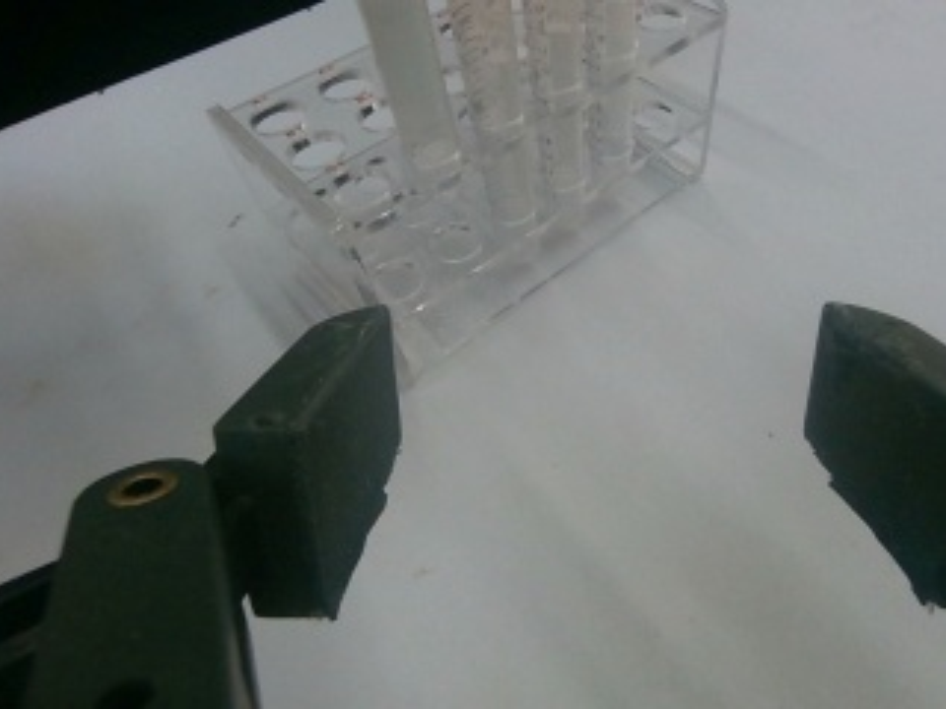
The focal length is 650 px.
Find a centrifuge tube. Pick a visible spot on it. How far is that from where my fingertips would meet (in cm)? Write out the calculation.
Where the fingertips would meet: pixel (608, 391), depth ~ 11.2 cm
Centrifuge tube: pixel (412, 107), depth ~ 17.1 cm
Forward = object depth - fingertip depth = 17.1 - 11.2 = 5.9 cm
Right of the fingertips ~ -4.8 cm
Down from the fingertips ~ -7.2 cm
Distance = sqrt(forward**2 + right**2 + down**2) = sqrt(5.9**2 + (-4.8)**2 + (-7.2)**2) = 10.5 cm
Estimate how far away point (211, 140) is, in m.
0.31
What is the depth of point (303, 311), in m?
0.24
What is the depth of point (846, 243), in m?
0.25
